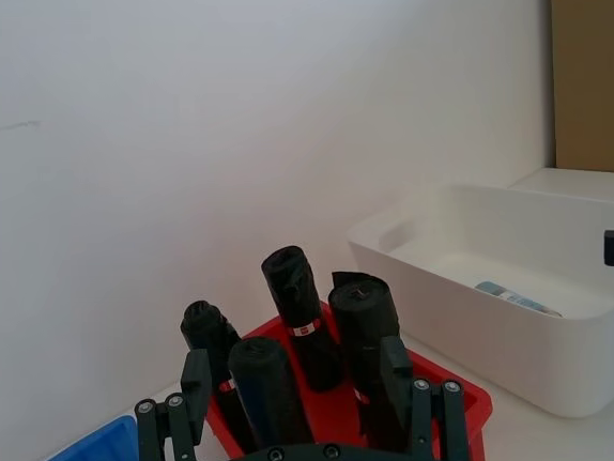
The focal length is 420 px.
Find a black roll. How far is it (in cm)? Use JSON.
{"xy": [287, 270], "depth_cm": 39.4}
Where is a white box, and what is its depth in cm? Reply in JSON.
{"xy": [453, 237], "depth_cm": 60.9}
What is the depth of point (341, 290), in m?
0.331
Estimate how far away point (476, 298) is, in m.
0.362
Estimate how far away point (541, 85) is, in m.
0.805
